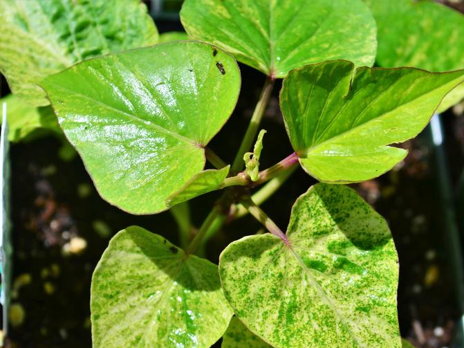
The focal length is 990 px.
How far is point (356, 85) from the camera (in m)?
0.20
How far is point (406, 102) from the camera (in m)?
0.20
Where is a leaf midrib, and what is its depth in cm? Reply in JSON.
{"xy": [383, 115], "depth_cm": 20.0}
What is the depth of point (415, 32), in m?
0.25
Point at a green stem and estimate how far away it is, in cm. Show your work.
Position in the image: (253, 124)
Edges: (234, 173), (272, 77)
Size in the image = √((272 − 234)² + (173 − 77)²) = 103 px
Physical size ≈ 2.3 cm
Depth = focal length × physical size ÷ size in the image = 990 × 2.3 ÷ 103 = 22.1 cm
